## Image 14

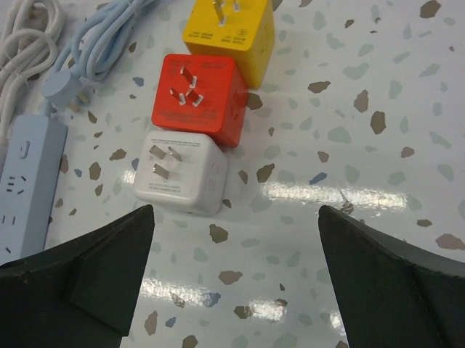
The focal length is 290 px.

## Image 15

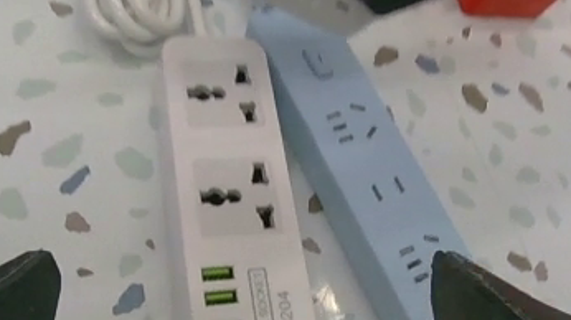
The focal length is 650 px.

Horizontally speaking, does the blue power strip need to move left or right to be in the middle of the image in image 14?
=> right
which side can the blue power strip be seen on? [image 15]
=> right
